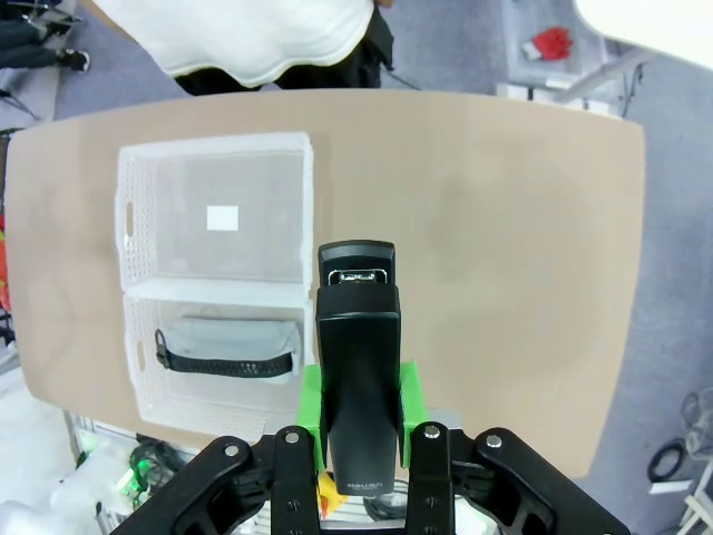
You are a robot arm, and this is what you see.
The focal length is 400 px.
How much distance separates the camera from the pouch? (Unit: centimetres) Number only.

56.9

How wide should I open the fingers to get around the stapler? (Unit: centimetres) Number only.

2.5

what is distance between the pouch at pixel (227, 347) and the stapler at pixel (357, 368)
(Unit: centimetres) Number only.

49.1

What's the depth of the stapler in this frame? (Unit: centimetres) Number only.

12.3

